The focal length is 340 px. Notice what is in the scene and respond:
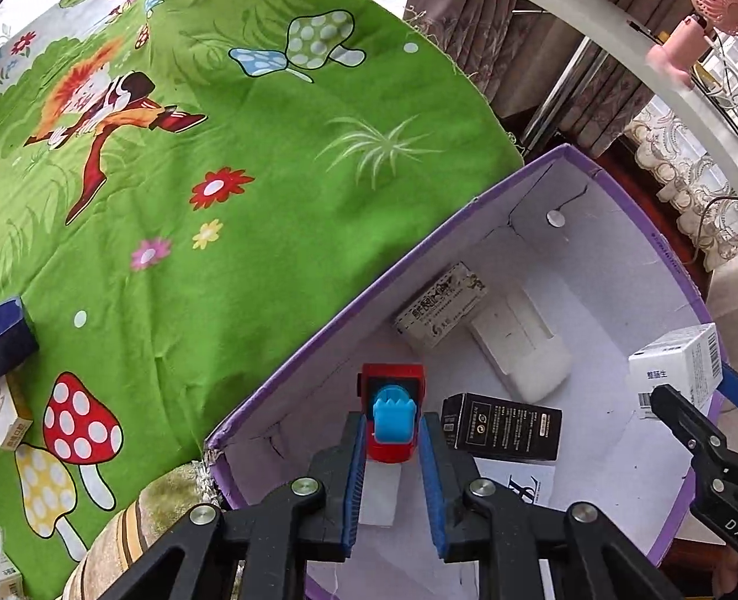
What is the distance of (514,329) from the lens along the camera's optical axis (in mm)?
258

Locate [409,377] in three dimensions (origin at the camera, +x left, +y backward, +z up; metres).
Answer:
(-0.018, -0.151, -0.035)

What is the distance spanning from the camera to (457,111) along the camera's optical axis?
199 mm

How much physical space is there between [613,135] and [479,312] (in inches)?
48.86

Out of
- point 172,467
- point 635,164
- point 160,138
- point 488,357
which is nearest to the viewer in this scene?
point 172,467

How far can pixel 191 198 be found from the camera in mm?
164

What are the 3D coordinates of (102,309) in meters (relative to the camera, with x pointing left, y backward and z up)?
(0.140, -0.138, -0.001)

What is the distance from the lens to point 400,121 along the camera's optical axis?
0.197m

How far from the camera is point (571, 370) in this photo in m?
0.263

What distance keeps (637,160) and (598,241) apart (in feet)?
4.386

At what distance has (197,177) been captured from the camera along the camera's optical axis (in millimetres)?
170

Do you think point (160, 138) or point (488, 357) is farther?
point (488, 357)

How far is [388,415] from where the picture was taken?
0.137 metres

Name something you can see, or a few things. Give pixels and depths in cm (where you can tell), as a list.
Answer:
- black box (502, 426): 20.3 cm
- green cartoon sheet (202, 170): 17.2 cm
- pink fan (698, 22)
- open purple box (339, 320): 14.1 cm
- printed carton (442, 312): 24.3 cm
- narrow carton (6, 417)

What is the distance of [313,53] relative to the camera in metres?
0.200

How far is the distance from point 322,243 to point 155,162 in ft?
0.433

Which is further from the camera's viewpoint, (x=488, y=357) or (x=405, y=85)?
(x=488, y=357)

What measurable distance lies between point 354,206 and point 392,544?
0.732ft
